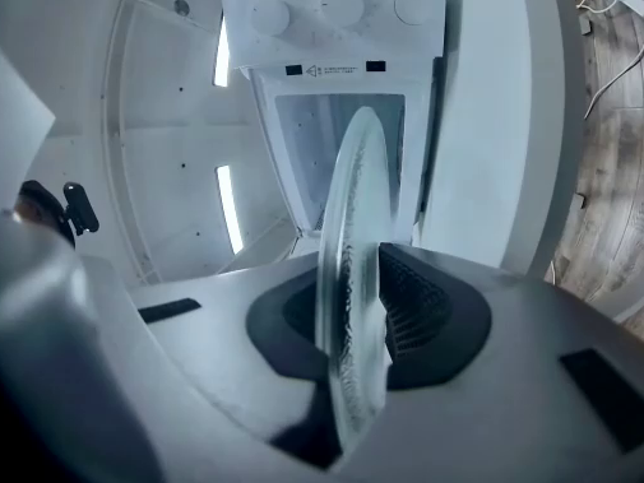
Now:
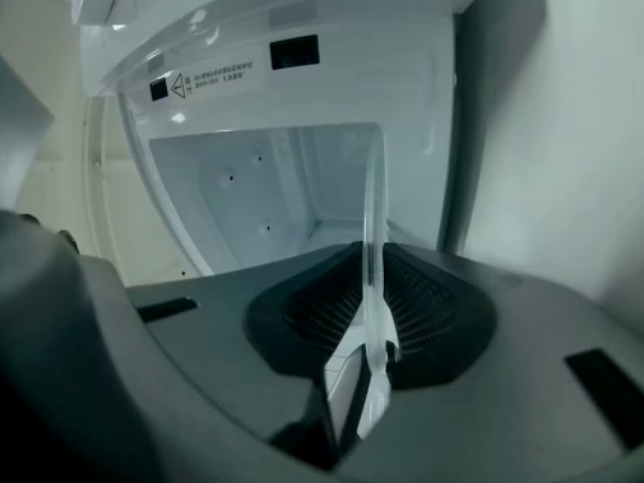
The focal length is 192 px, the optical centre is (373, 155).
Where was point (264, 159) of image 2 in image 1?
[314, 115]
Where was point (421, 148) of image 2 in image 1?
[419, 104]
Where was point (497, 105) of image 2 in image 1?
[448, 89]
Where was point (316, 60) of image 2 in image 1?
[384, 70]
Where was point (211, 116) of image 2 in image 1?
[331, 86]
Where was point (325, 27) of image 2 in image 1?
[389, 59]
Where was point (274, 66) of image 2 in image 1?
[367, 70]
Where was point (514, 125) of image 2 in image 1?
[451, 97]
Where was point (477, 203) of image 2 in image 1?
[442, 130]
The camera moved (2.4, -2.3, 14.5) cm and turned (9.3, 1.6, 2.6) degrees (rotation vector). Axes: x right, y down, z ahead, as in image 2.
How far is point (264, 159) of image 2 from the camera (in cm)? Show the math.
Same point in image 1: (314, 115)
Lens distortion: too large to triangulate
Depth by eye ≈ 28.1 cm
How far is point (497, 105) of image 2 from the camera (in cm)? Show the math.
Same point in image 1: (448, 89)
Lens distortion: too large to triangulate
Depth by eye ≈ 7.1 cm
